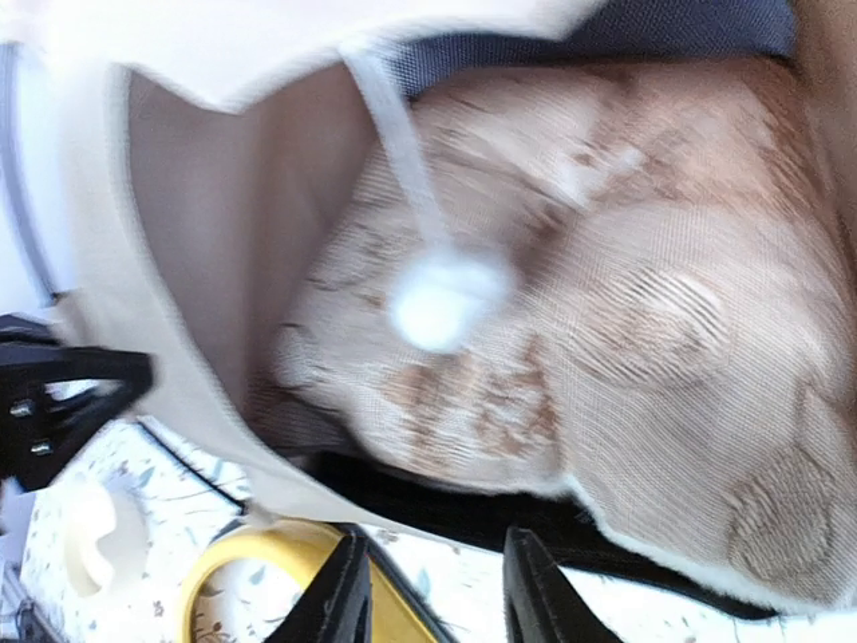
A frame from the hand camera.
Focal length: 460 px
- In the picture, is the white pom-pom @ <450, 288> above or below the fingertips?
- In the picture, the white pom-pom @ <450, 288> is above the fingertips.
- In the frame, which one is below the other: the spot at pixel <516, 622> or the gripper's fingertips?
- The spot at pixel <516, 622> appears below the gripper's fingertips in the frame.
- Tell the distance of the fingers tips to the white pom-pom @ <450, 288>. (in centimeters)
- Looks like 12.9 centimeters.
